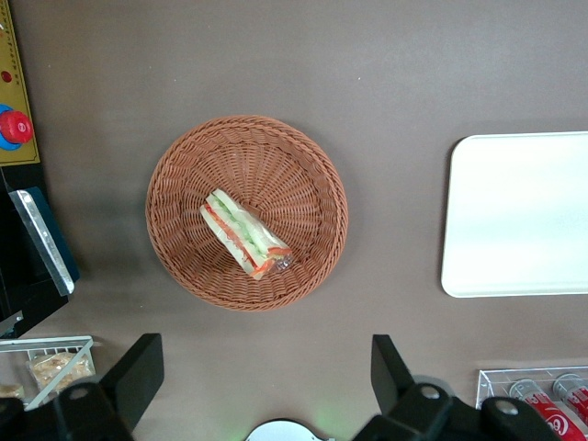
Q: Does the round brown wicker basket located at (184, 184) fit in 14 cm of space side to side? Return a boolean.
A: False
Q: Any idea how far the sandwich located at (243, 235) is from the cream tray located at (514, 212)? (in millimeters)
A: Roughly 426 mm
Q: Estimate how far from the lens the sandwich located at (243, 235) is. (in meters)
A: Roughly 0.477 m
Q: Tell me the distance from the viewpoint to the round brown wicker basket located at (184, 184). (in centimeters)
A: Roughly 54.3 cm
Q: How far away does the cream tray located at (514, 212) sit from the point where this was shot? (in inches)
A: Roughly 22.1 in
